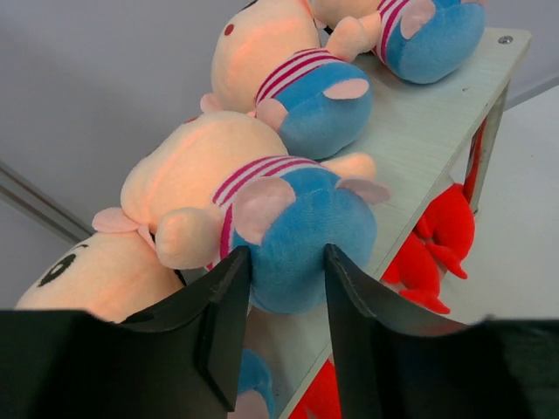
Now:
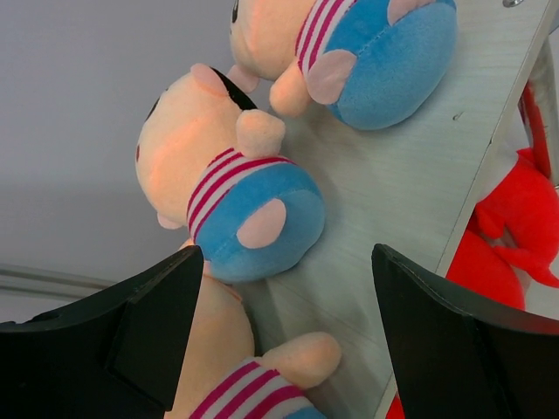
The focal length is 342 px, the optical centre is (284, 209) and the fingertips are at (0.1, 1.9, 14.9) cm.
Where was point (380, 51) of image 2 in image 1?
[450, 16]
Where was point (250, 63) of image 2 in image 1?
[334, 6]
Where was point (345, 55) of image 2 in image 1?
[431, 7]
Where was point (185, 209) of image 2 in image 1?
[262, 80]
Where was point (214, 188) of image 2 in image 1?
[304, 63]
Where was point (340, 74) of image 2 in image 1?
[422, 18]
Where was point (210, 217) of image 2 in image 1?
[298, 81]
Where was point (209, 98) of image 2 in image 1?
[304, 11]
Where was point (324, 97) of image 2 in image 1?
[405, 30]
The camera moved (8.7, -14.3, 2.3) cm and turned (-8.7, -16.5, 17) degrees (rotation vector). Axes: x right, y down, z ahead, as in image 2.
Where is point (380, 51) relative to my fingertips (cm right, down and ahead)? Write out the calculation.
Same point in image 1: (450, 16)
Lens distortion: small
Corrected for the turn = (450, 16) rotated by (8.7, 16.5, -17) degrees = (527, -183)
Shift in y = -183 - 51 = -234 px
Pixels from centre = -183 - 209 = -392 px
Depth = (focal length · move down - pixels from centre · move ahead) / shift = (342 · (-14.3) - (-392) · 2.3) / (-234) = (-4890.6 - (-901.6)) / (-234) = -3989 / (-234) = 17.0 cm
Right of the camera = (x - centre x) · depth / focal length = (380 - 284) · 17.0 / 342 = 4.8 cm
Down from the camera = (y - centre y) · depth / focal length = (51 - 209) · 17.0 / 342 = -7.9 cm
Offset = (right, down, depth) - fingertips = (4.8, -7.9, 17.0) - (0.1, 1.9, 14.9) = (4.7, -9.8, 2.1) cm
Between the fingers? no
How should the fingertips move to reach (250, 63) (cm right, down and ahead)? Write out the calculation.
Same point in image 1: (334, 6)
Lens distortion: small
Corrected for the turn = (334, 6) rotated by (8.7, 16.5, -17) degrees = (368, -112)
Shift in y = -112 - 63 = -175 px
Pixels from centre = -112 - 209 = -321 px
Depth = (focal length · move down - pixels from centre · move ahead) / shift = (342 · (-14.3) - (-321) · 2.3) / (-175) = (-4890.6 - (-738.3)) / (-175) = -4152.3 / (-175) = 23.7 cm
Right of the camera = (x - centre x) · depth / focal length = (250 - 284) · 23.7 / 342 = -2.4 cm
Down from the camera = (y - centre y) · depth / focal length = (63 - 209) · 23.7 / 342 = -10.1 cm
Offset = (right, down, depth) - fingertips = (-2.4, -10.1, 23.7) - (0.1, 1.9, 14.9) = (-2.5, -12.0, 8.8) cm
Between the fingers? no
